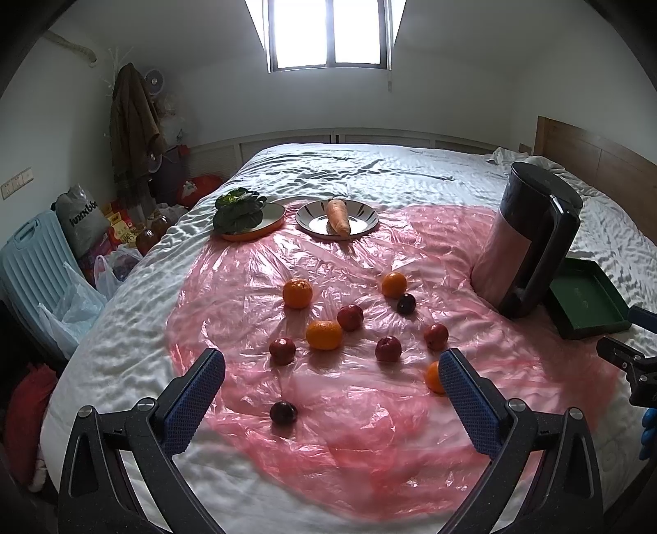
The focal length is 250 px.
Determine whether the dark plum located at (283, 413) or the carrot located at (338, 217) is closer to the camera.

The dark plum.

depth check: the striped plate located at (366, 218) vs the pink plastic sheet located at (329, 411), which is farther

The striped plate.

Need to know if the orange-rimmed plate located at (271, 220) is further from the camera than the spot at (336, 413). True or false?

True.

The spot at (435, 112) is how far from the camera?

About 159.9 cm.

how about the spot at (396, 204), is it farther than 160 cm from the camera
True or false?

False.

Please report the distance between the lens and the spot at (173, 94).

About 139.9 cm.

